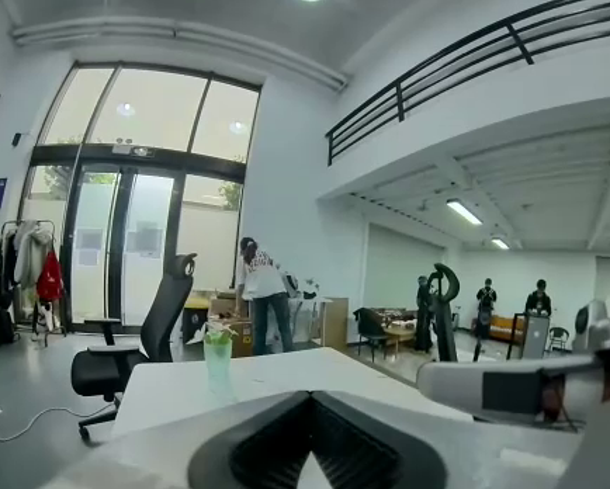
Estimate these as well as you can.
Query: In this picture, how far from the camera is the spot at column 203, row 260?
Result: approximately 2.99 m
Query: Please compute the straight-line distance between the vase near column 217, row 351 and the spot at column 439, row 181.
Result: approximately 3.38 m
Query: Would the vase near column 217, row 351 be farther from the viewpoint than the spot at column 198, row 210?
Result: no
Query: What's the distance from my viewpoint to the spot at column 301, row 278?
Result: approximately 3.33 m
Query: Does the spot at column 439, row 181 sit beyond the 5.7 m mark from the camera?
Result: no
Query: what depth is the spot at column 451, row 263 at
Result: approximately 5.38 m
Query: depth from camera for the spot at column 375, row 190
Result: approximately 3.52 m
